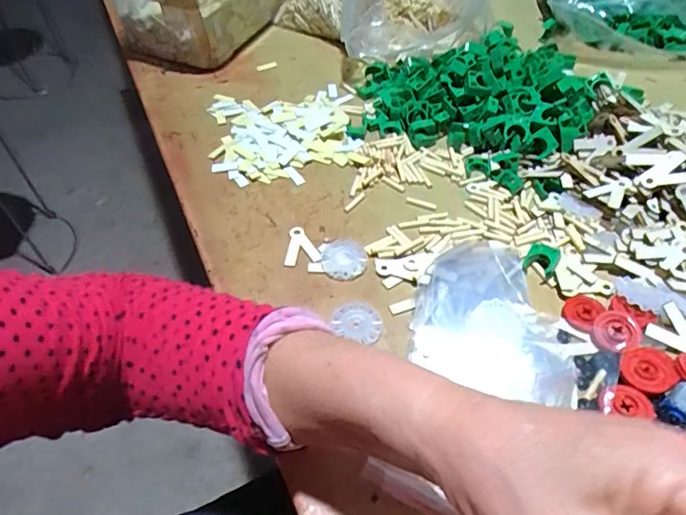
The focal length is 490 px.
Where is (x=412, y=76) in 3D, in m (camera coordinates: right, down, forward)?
(0.080, -0.207, 0.561)

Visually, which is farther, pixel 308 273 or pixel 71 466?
pixel 71 466

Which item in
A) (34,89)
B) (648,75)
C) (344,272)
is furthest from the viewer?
(34,89)

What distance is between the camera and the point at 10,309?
23.6cm

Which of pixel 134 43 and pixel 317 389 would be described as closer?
pixel 317 389

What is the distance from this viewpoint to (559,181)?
468mm

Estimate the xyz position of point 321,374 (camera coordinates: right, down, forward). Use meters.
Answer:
(-0.010, 0.054, 0.227)

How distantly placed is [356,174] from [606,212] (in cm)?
23.5

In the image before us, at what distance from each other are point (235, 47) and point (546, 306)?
1.647 ft

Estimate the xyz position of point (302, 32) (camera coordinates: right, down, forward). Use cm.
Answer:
(-5.5, -31.0, 67.9)

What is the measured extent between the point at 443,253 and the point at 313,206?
0.435 feet

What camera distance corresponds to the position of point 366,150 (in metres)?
0.52

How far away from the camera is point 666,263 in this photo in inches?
15.72

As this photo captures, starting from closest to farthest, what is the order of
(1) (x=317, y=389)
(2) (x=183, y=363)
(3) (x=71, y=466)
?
(1) (x=317, y=389)
(2) (x=183, y=363)
(3) (x=71, y=466)

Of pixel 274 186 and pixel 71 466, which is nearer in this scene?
pixel 274 186

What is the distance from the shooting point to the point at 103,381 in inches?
11.19

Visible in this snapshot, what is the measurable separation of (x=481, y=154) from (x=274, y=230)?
0.23 metres

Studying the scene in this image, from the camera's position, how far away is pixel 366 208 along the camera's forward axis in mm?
469

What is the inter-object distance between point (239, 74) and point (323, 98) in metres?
0.12

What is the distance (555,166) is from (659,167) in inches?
3.41

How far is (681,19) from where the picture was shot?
0.62 meters

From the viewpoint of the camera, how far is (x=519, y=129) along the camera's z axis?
489mm

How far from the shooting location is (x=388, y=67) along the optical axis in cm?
58.8
